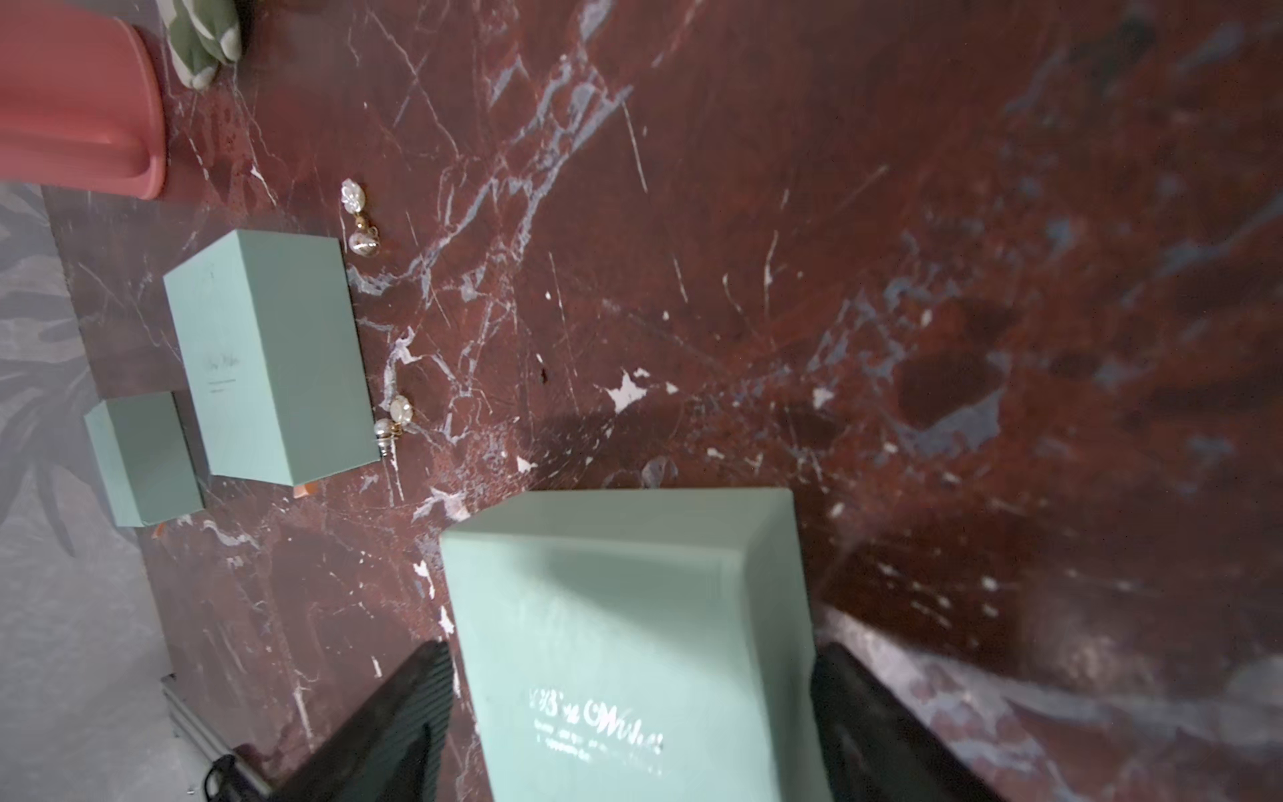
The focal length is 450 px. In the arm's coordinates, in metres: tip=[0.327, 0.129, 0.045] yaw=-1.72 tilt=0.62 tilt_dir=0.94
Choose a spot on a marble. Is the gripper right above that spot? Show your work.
Marble: pixel (903, 210)
Going straight down, the gripper lands at: (630, 660)
Error right in the image ≈ 0.040 m
Error up in the image ≈ 0.086 m
Image right, in the arm's axes = (cos(yaw), sin(yaw)) = (cos(-1.72), sin(-1.72)) = (-0.149, -0.989)
Image up, in the arm's axes = (-sin(yaw), cos(yaw)) = (0.989, -0.149)
Move = error right · image right + error up · image up = 0.040 · (-0.149, -0.989) + 0.086 · (0.989, -0.149) = (0.079, -0.052) m
Target = tip + move = (0.327, 0.129) + (0.079, -0.052) = (0.406, 0.077) m
Distance to move = √(0.079² + (-0.052)²) = 0.095 m
Lined up (within 0.02 m)? 0.095 ≥ 0.02, so no
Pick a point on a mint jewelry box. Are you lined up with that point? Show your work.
Mint jewelry box: pixel (624, 591)
Going straight down, the gripper lands at: (630, 660)
Error right in the image ≈ 0.001 m
Error up in the image ≈ 0.016 m
Image right, in the arm's axes = (cos(yaw), sin(yaw)) = (cos(-1.72), sin(-1.72)) = (-0.149, -0.989)
Image up, in the arm's axes = (-sin(yaw), cos(yaw)) = (0.989, -0.149)
Move = error right · image right + error up · image up = 0.001 · (-0.149, -0.989) + 0.016 · (0.989, -0.149) = (0.016, -0.003) m
Target = tip + move = (0.327, 0.129) + (0.016, -0.003) = (0.343, 0.126) m
Distance to move = √(0.016² + (-0.003)²) = 0.016 m
Lined up (within 0.02 m)? 0.016 < 0.02, so yes
